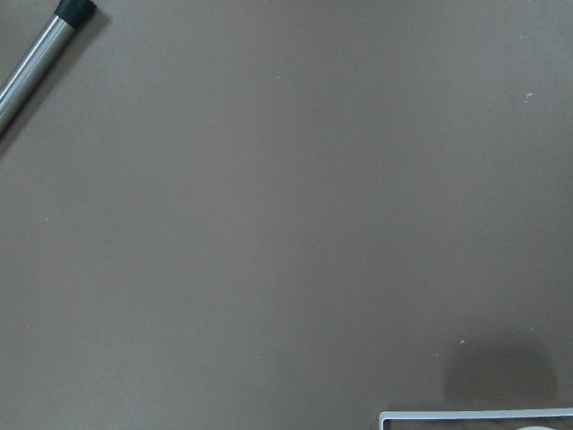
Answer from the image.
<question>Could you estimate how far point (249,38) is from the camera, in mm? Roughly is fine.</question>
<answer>450</answer>
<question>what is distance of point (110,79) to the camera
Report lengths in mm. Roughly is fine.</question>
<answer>457</answer>
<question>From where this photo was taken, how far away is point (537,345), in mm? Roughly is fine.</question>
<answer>422</answer>
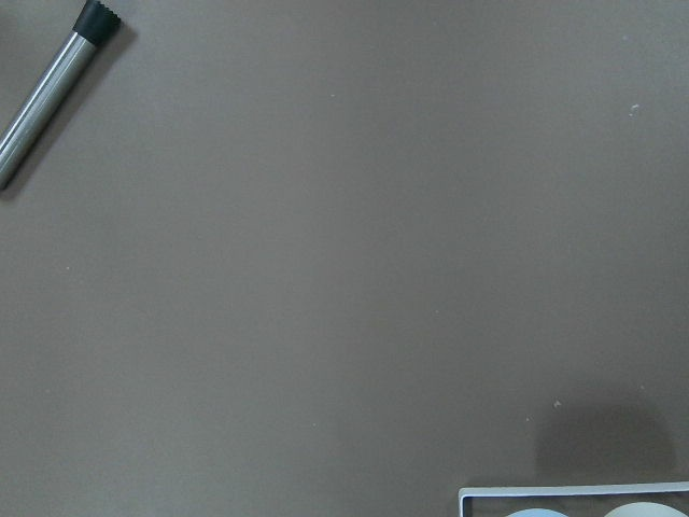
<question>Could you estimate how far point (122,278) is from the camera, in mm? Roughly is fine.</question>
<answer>469</answer>
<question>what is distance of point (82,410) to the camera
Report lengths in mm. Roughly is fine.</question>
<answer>468</answer>
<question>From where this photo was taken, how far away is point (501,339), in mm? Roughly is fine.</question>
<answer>434</answer>
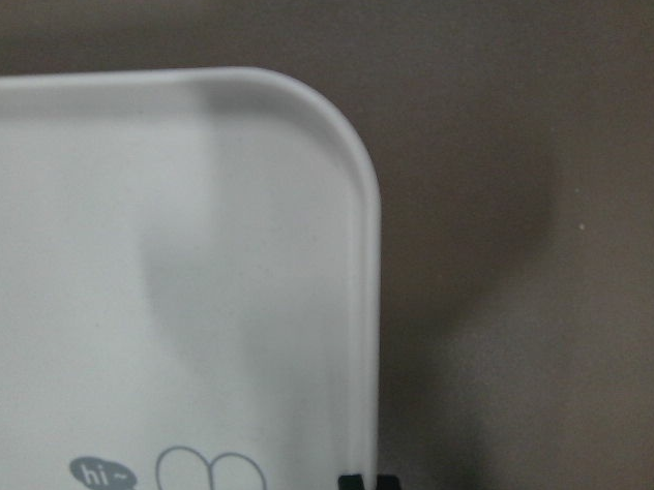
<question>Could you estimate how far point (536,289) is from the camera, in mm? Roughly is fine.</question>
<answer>166</answer>
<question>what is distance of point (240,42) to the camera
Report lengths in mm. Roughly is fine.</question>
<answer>152</answer>
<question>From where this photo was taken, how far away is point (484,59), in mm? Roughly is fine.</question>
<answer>146</answer>
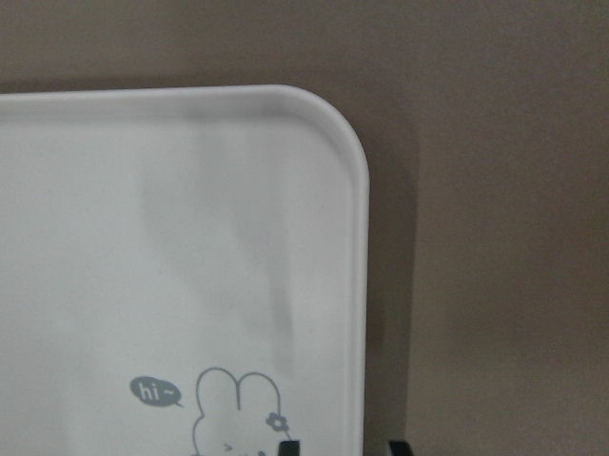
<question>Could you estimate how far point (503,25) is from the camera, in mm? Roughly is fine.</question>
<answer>145</answer>
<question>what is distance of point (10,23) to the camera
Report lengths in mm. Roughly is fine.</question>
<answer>198</answer>
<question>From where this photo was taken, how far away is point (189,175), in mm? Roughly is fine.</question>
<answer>186</answer>
